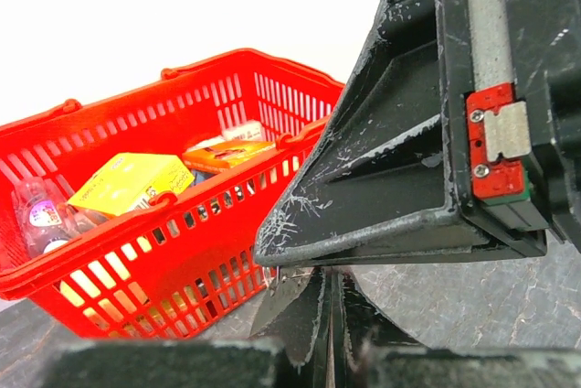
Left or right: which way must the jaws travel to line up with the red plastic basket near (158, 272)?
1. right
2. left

2

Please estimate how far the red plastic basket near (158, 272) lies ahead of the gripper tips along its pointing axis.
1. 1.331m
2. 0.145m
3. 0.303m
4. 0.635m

2

